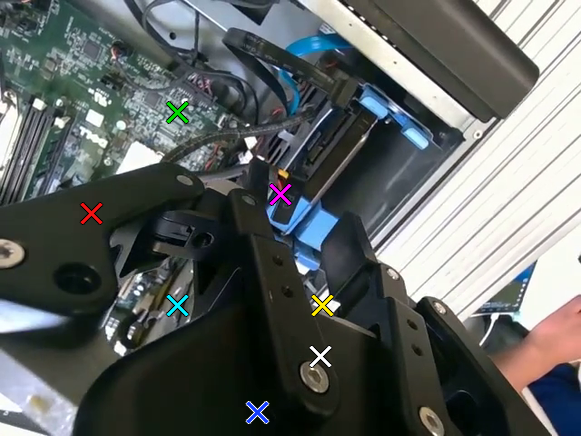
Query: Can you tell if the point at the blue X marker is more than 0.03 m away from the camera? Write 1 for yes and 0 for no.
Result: 1
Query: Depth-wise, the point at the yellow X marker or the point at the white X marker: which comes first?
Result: The point at the white X marker
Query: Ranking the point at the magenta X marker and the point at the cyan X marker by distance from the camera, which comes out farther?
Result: The point at the cyan X marker
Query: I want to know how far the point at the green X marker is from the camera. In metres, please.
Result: Roughly 0.330 m
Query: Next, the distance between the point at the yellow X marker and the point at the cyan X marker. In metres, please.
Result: Roughly 0.139 m
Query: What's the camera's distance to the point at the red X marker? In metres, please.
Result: Roughly 0.080 m
